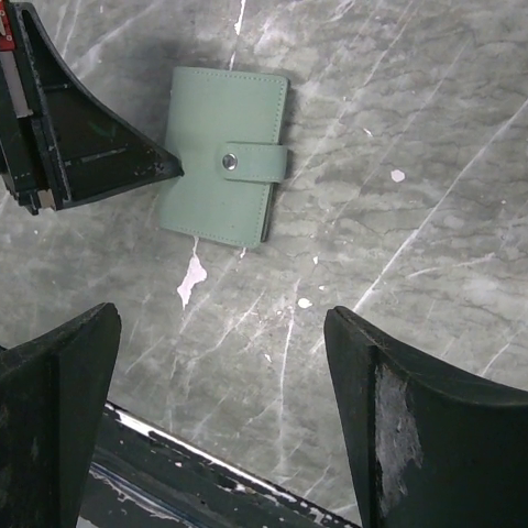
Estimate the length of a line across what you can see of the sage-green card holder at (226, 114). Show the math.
True size ≈ 10.3 cm
Edge pixels: (216, 240), (234, 72)
Apparent size = √((234 - 216)² + (240 - 72)²) = 169 px
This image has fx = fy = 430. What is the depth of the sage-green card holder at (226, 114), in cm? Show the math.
Distance = focal length × true size / apparent size = 430 × 10.3 / 169 = 26.2 cm
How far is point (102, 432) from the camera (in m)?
0.36
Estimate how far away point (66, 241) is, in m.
0.35
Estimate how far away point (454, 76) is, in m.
0.23
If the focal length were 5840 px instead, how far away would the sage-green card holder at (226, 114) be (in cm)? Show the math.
Distance = focal length × true size / apparent size = 5840 × 10.3 / 169 = 355.9 cm
